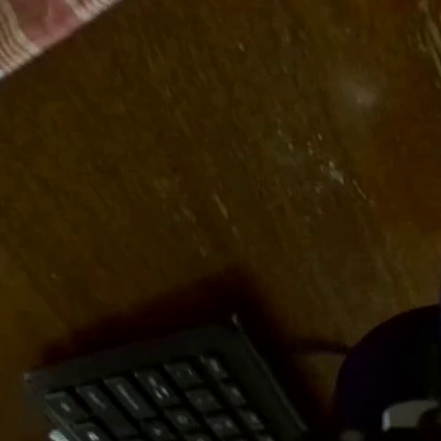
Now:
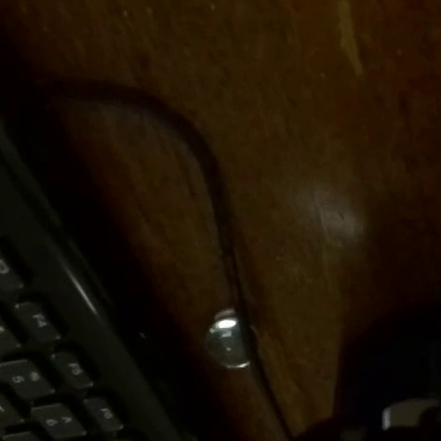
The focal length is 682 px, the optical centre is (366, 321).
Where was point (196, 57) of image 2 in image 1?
[367, 328]
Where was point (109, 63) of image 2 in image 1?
[320, 333]
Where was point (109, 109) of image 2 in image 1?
[319, 353]
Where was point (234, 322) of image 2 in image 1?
hidden
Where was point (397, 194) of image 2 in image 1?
out of view
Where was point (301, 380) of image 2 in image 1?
out of view
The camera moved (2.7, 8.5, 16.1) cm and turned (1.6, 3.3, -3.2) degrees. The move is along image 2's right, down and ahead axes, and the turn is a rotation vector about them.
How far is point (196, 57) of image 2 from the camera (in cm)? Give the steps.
Match in image 1: (367, 328)
Lens distortion: small
Corrected for the turn = (367, 328) rotated by (-1.6, -3.3, 3.2) degrees = (327, 346)
Parallax in y = 346 - 57 = 289 px
Pixels from centre = 346 - 321 = 25 px
Depth = (focal length * move down - pixels from centre * move ahead) / parallax = (682 * 8.5 - 25 * 16.1) / 289 = (5797 - 402.5) / 289 = 5394.5 / 289 = 18.7 cm
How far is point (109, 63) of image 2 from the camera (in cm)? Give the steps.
Match in image 1: (320, 333)
Lens distortion: small
Corrected for the turn = (320, 333) rotated by (-1.6, -3.3, 3.2) degrees = (279, 348)
Parallax in y = 348 - 63 = 285 px
Pixels from centre = 348 - 321 = 27 px
Depth = (focal length * move down - pixels from centre * move ahead) / parallax = (682 * 8.5 - 27 * 16.1) / 285 = (5797 - 434.7) / 285 = 5362.3 / 285 = 18.8 cm
